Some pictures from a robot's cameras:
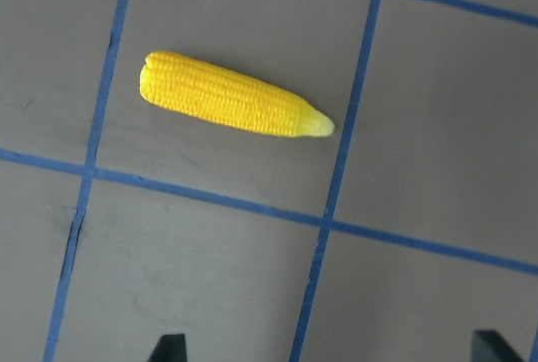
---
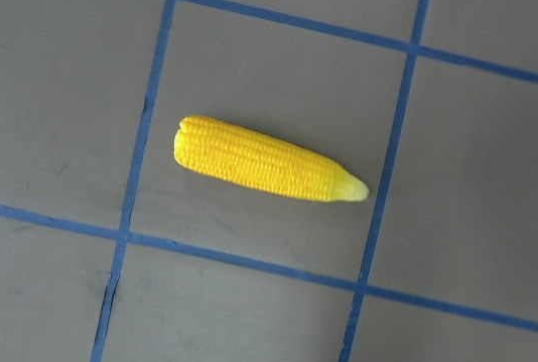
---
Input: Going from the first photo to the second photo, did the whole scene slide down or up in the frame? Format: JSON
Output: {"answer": "down"}
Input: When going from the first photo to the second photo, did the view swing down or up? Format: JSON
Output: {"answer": "up"}
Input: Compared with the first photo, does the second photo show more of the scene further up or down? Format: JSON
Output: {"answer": "up"}
